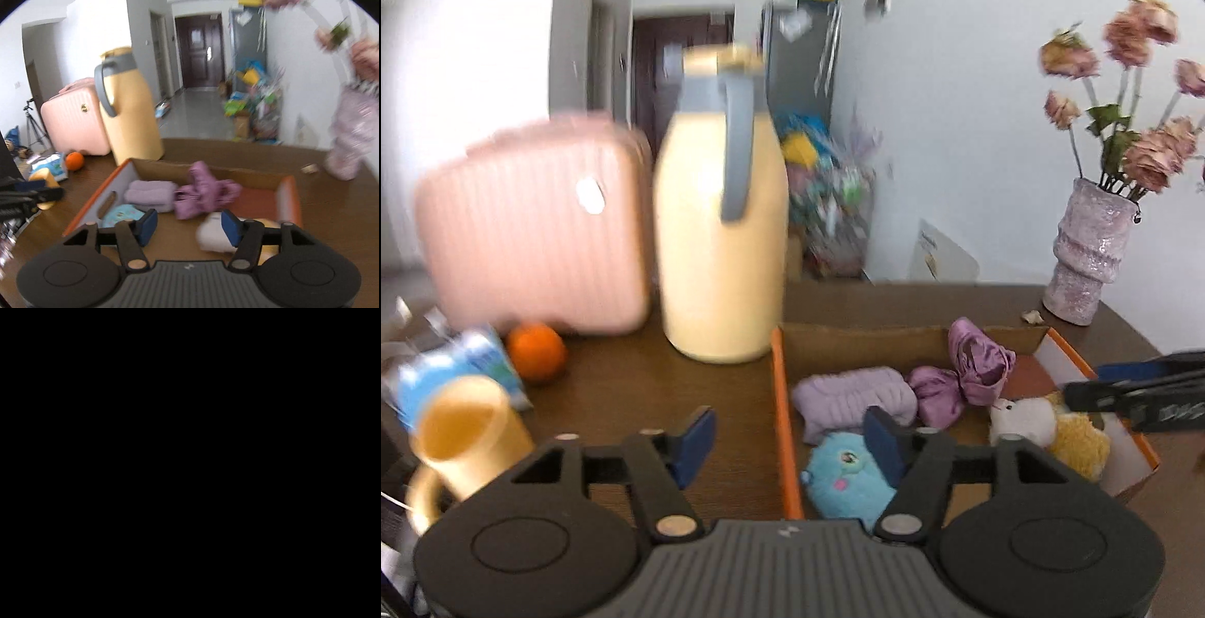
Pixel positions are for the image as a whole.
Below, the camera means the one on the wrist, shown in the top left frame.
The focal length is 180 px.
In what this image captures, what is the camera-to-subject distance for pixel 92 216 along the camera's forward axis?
272 mm

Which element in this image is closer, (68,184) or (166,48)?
(68,184)

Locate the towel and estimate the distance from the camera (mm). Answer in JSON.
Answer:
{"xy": [149, 194], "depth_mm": 321}

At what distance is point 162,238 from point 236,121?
188.1 centimetres

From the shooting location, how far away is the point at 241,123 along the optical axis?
6.272 ft

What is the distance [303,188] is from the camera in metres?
0.35

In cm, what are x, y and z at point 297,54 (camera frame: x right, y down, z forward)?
(89.3, -97.6, 102.3)

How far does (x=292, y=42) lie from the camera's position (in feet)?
3.47

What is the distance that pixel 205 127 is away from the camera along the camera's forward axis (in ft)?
8.18

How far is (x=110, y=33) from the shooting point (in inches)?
73.92

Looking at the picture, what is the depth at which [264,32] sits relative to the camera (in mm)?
1857

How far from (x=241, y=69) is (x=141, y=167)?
8.866 feet

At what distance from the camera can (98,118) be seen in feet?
1.42

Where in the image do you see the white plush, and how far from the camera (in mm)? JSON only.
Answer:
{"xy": [210, 233], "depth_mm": 238}

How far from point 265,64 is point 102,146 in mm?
2753

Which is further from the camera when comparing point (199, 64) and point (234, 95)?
point (199, 64)

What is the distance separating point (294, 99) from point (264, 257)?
1520mm

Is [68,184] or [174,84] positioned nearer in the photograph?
[68,184]

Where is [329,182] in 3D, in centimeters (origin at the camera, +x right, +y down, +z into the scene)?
(35.6, 2.9, 34.5)
